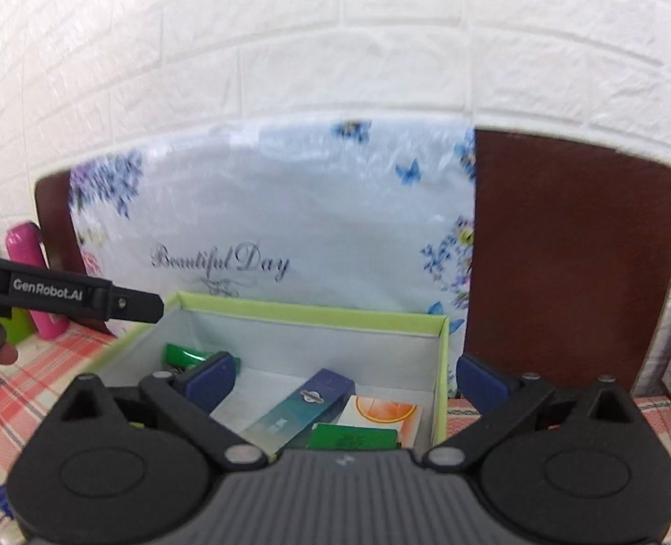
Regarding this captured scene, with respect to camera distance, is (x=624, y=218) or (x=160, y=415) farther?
(x=624, y=218)

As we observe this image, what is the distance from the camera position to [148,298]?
183 millimetres

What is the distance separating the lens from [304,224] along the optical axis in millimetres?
282

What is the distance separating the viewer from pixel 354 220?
26.9 cm

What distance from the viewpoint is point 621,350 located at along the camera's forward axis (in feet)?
0.78

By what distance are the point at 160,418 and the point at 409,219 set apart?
0.22 m

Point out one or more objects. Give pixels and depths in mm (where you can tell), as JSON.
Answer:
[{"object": "long blue-teal carton", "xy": [297, 412], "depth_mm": 273}, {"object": "plaid-covered tabletop", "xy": [41, 365]}, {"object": "green-rimmed box", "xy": [441, 365], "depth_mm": 221}, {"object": "small green packet", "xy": [353, 437]}, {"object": "orange-print packet", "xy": [381, 414], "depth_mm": 262}]

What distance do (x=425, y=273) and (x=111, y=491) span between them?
256 millimetres

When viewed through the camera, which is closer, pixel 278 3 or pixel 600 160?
pixel 600 160

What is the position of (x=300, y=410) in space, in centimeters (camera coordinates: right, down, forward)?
(-3.0, 11.6, 27.5)

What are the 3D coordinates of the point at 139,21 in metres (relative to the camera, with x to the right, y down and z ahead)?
(-0.224, -0.282, 0.265)

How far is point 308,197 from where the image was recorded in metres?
0.27

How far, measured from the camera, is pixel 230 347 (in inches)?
13.69

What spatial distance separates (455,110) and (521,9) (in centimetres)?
11.1

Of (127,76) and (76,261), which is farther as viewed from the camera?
(76,261)

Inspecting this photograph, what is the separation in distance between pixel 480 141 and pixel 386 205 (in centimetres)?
8.6

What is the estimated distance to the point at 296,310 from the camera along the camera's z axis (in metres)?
0.31

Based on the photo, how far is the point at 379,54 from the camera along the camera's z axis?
0.767 feet
